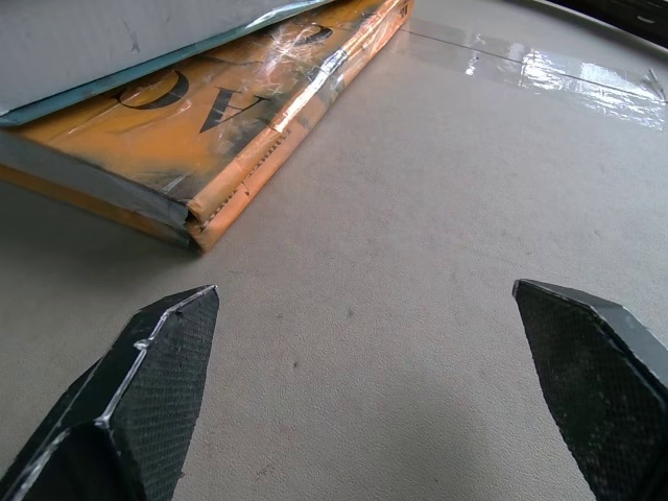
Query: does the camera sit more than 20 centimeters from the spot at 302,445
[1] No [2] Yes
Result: [1]
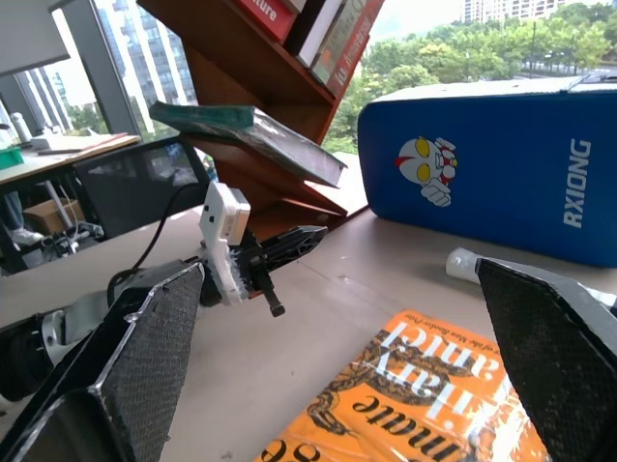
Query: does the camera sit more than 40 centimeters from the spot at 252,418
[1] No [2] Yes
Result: [1]
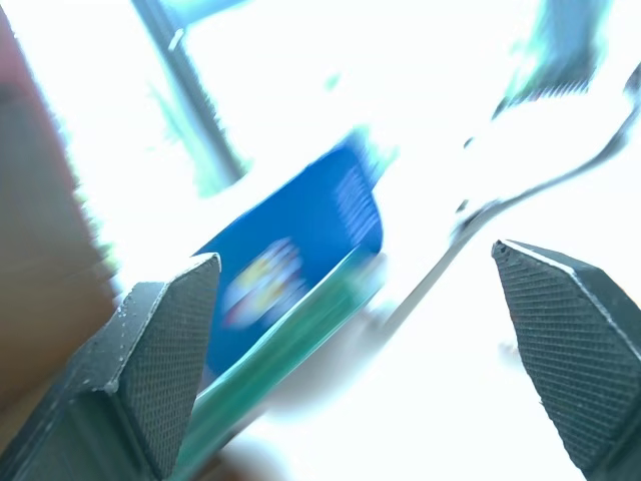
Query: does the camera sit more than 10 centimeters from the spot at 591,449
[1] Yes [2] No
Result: [2]
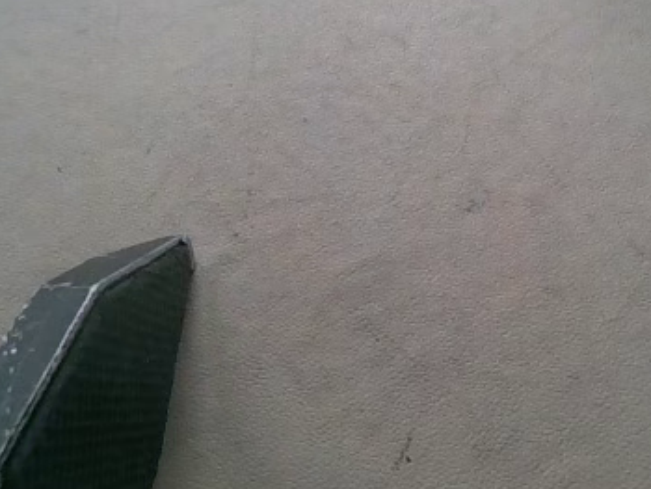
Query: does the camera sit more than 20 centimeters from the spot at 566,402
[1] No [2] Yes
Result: [1]
